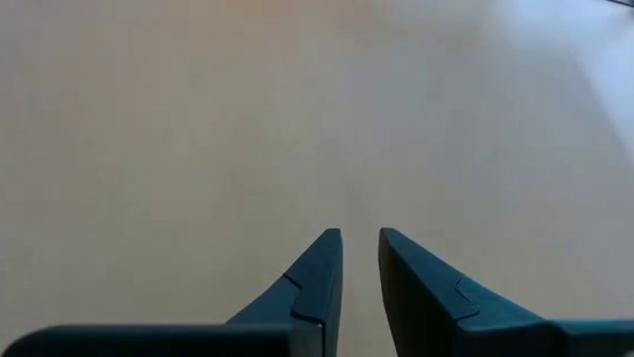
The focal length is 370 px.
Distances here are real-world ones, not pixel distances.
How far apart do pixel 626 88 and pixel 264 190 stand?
1.096 ft

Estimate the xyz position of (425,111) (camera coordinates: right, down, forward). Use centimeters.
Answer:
(6.6, -4.1, 22.5)

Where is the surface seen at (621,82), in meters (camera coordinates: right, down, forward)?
(0.266, -0.084, 0.312)

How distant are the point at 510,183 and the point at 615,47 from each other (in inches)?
9.34

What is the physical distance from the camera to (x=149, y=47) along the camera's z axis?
18.8 centimetres

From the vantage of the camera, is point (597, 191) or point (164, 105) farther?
point (597, 191)

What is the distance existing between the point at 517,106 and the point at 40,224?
276 mm

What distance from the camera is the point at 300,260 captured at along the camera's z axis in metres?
0.08

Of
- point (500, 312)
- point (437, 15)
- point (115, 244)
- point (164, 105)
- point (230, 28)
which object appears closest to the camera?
point (500, 312)

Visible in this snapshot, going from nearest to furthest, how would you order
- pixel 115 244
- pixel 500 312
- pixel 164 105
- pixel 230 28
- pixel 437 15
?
pixel 500 312 < pixel 115 244 < pixel 164 105 < pixel 230 28 < pixel 437 15

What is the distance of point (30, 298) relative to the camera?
12.9 centimetres

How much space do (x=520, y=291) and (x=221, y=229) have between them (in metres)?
0.15

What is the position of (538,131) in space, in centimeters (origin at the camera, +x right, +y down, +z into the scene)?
(15.2, -3.3, 24.8)

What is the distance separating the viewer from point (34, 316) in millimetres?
127

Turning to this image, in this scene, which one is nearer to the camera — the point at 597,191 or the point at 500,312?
the point at 500,312

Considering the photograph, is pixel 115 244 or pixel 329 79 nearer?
pixel 115 244

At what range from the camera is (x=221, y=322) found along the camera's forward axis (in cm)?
14.2

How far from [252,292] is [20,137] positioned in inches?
4.35

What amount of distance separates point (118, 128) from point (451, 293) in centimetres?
15.4

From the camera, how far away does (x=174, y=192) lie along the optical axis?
15.9 cm

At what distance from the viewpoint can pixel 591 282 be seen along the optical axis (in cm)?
20.3

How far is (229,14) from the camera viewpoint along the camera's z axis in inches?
8.39

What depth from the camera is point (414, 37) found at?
255 mm
